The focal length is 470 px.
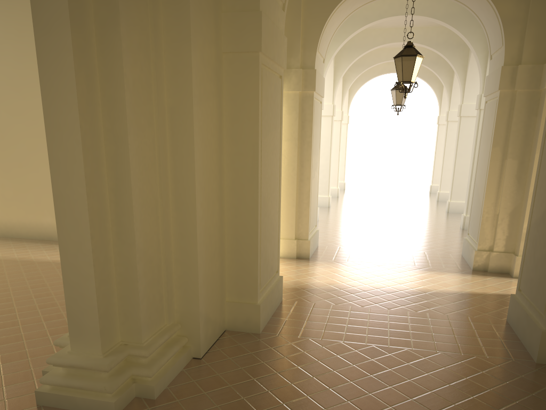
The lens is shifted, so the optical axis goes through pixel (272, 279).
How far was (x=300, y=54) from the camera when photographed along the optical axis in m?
9.55

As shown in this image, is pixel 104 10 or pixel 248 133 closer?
pixel 104 10

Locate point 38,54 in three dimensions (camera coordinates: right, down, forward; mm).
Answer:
(-1983, -1901, 3942)

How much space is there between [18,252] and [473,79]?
15824 mm

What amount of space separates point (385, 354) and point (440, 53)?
15.1 meters

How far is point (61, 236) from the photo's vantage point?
438 centimetres

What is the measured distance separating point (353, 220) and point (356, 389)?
11708 mm

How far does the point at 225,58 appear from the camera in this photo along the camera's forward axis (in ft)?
18.5

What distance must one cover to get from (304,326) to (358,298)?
65.5 inches

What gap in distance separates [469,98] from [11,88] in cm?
1483

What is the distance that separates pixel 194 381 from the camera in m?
5.16

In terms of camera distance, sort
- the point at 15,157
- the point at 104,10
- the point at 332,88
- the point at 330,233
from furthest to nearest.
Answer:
the point at 332,88
the point at 330,233
the point at 15,157
the point at 104,10

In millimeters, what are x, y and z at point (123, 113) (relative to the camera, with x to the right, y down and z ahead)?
(-1370, -1520, 4278)

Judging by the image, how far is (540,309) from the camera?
231 inches

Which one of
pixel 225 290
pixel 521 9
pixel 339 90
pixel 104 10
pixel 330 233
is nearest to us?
pixel 104 10

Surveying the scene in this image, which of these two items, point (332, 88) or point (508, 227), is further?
point (332, 88)

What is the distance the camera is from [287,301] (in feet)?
25.6

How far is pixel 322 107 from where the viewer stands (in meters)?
14.9

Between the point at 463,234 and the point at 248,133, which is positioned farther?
the point at 463,234

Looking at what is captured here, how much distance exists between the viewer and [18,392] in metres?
4.89

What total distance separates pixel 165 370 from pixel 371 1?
9314mm

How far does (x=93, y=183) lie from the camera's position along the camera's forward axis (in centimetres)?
428

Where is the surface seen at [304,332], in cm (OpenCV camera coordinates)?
(44, 74, 655)
